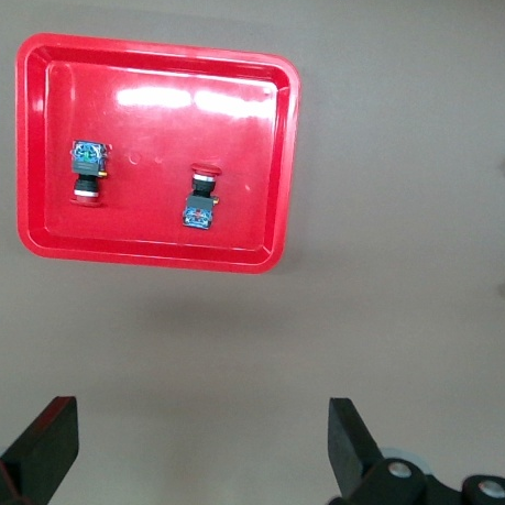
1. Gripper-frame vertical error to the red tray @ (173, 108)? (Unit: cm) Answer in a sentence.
The up/down offset of the red tray from the tool axis, in the tool frame, is 20.0 cm up.
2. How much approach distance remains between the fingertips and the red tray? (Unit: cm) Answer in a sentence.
Measured along the approach axis, the fingertips are short of the red tray by 38.4 cm.
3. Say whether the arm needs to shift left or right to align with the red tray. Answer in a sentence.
Horizontally, the red tray is offset from the gripper to the left.
